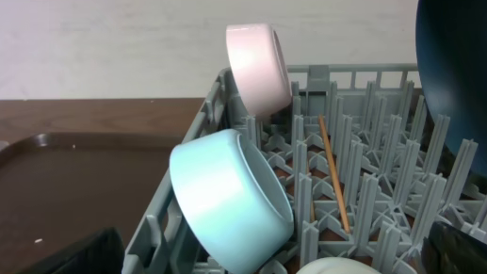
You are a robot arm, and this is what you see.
the dark brown serving tray camera range: 0.414 m
the white bowl long side: 0.102 m
the grey rack distance from viewpoint: 0.324 m
